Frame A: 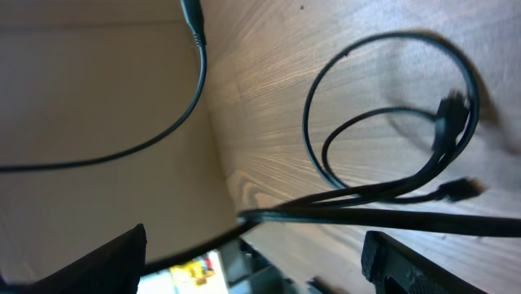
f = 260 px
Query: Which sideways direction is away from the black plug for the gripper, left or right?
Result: Left
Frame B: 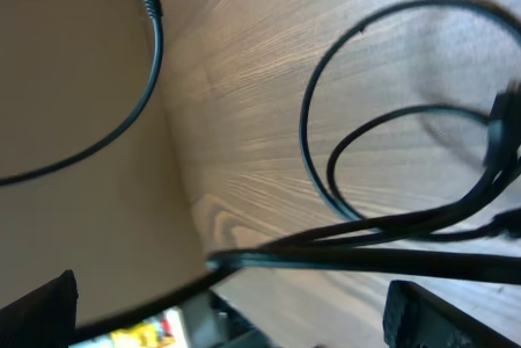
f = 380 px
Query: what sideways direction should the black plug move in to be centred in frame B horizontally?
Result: Left
